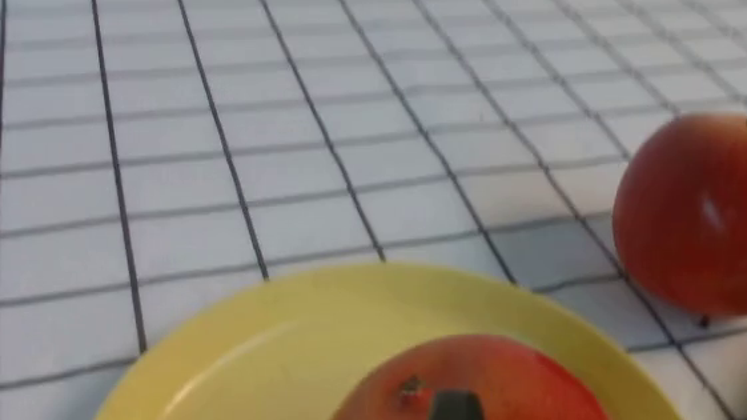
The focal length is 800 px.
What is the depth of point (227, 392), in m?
0.275
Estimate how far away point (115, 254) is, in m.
0.324
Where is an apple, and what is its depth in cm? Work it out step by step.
Location: (726, 214)
Opposite edges: (725, 115), (725, 315)
Apparent span = 315 − 115 = 200 px
Physical span ≈ 7.0 cm
Distance = focal length × physical span / apparent span = 800 × 7.0 / 200 = 28.0 cm
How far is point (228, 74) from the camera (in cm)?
43.9
